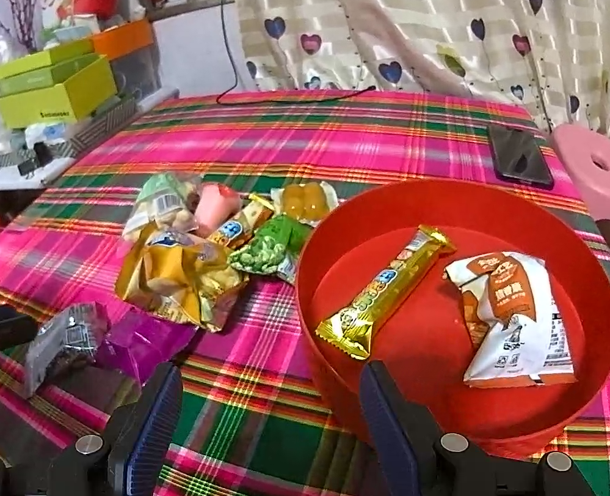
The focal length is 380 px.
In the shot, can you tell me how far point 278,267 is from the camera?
273 mm

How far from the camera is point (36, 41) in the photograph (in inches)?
29.86

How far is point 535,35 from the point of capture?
569 millimetres

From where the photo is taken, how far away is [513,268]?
0.629 ft

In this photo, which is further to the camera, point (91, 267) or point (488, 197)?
point (91, 267)

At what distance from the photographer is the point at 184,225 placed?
0.33 metres

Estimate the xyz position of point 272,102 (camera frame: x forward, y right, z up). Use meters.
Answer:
(0.655, -0.055, 0.268)

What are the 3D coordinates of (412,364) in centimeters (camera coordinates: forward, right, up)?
(22.1, 6.8, -7.2)

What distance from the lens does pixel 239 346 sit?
0.25 meters

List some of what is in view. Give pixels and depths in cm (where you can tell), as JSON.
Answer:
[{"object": "phone", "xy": [518, 155], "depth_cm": 41.8}, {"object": "gold bar", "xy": [386, 293], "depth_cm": 23.7}, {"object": "red bowl", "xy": [453, 192], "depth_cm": 29.4}, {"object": "clear packet", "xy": [66, 345]}, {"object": "pink stool", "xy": [600, 173]}, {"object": "green packet", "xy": [273, 253], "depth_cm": 27.2}]

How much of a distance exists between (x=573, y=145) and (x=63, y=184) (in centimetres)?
89.4

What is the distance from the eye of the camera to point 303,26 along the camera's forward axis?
69.6 centimetres

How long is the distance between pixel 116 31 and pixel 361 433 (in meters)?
0.91

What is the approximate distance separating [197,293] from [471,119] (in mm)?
511

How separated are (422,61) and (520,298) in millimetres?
599

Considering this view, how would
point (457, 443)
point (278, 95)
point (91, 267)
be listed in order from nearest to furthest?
point (457, 443) < point (91, 267) < point (278, 95)

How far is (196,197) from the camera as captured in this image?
35.2cm

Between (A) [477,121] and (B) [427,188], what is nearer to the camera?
(B) [427,188]
